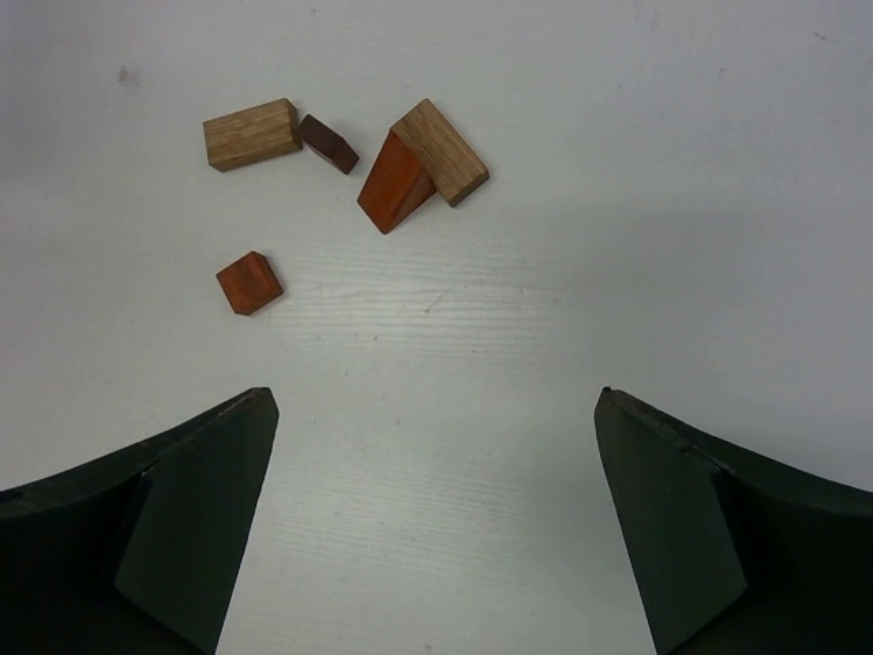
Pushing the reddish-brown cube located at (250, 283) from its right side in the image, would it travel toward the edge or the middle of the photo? the edge
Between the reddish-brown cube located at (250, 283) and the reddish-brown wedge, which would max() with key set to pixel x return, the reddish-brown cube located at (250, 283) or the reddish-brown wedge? the reddish-brown wedge
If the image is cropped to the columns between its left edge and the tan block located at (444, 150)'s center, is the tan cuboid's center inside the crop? yes
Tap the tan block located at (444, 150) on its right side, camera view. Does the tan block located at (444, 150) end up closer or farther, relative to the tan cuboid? closer
